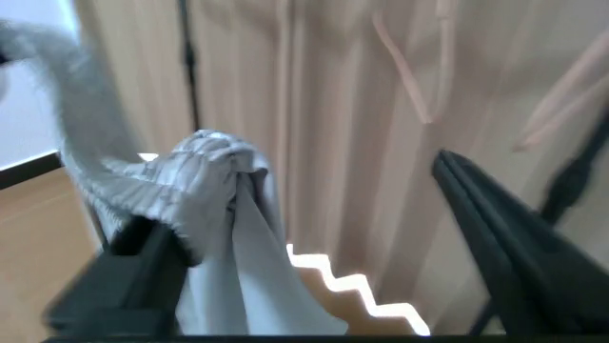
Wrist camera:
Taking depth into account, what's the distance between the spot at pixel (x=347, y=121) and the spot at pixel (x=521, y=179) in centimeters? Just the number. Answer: 41.8
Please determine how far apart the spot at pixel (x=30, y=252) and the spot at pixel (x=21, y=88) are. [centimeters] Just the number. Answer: 83.3
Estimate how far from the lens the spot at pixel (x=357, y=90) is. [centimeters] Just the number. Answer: 76.2
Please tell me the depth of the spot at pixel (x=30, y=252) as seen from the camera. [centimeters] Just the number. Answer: 123.5
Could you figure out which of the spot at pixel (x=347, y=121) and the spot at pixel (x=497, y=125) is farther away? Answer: spot at pixel (x=347, y=121)
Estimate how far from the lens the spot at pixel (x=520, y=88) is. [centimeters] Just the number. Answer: 58.4
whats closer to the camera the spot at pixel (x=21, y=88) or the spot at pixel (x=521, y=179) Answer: spot at pixel (x=521, y=179)
